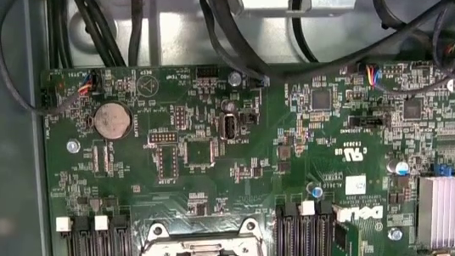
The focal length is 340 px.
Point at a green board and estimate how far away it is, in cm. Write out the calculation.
Location: (210, 153)
Opposite edges: (48, 197), (416, 193)
Size in the image = sqrt((416 - 48)^2 + (197 - 193)^2) = 368 px
Actual size ≈ 22.5 cm
Distance = focal length * actual size / size in the image = 340 * 22.5 / 368 = 20.8 cm
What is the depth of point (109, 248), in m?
0.197
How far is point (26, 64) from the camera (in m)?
0.178
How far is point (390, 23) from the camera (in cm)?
18.7
